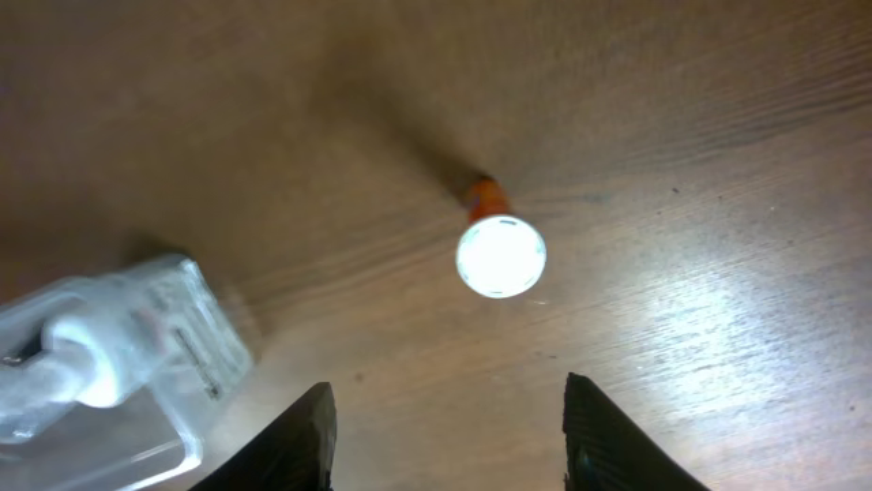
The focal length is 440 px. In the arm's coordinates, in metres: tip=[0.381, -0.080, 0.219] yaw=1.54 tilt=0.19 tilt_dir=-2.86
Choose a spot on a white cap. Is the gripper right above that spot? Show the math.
White cap: pixel (500, 247)
Spot straight below the gripper: (453, 214)
Error right in the image ≈ 0.022 m
Error up in the image ≈ 0.013 m (measured in the arm's xy plane; from this camera angle, the point appears below the landing spot)
Image right, in the arm's axes = (cos(yaw), sin(yaw)) = (cos(1.54), sin(1.54)) = (0.031, 1.000)
Image up, in the arm's axes = (-sin(yaw), cos(yaw)) = (-1.000, 0.031)
Move = error right * image right + error up * image up = 0.022 * (0.031, 1.000) + 0.013 * (-1.000, 0.031) = (-0.012, 0.022) m
Goal = tip + move = (0.381, -0.080) + (-0.012, 0.022) = (0.369, -0.058) m
Distance to move = sqrt((-0.012)^2 + 0.022^2) = 0.025 m
Lined up (within 0.02 m)? 0.025 >= 0.02, so no
